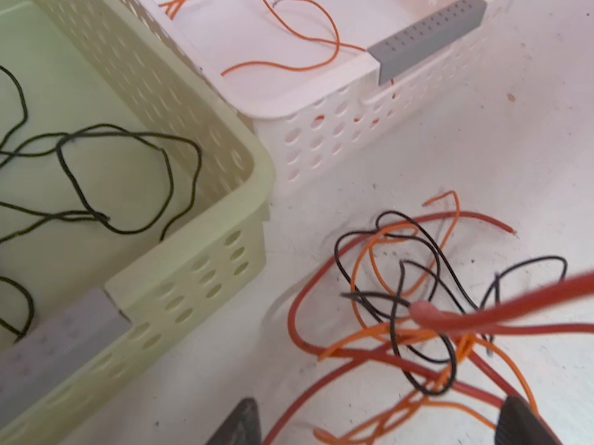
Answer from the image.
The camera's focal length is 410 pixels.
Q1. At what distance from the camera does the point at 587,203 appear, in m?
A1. Estimated at 0.23 m.

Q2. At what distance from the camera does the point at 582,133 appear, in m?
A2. Estimated at 0.26 m.

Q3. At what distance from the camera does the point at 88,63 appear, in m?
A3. Estimated at 0.30 m.

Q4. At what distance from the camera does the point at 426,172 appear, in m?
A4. Estimated at 0.25 m.

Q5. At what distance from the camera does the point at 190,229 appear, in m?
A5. Estimated at 0.14 m.

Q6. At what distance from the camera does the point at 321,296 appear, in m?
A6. Estimated at 0.22 m.

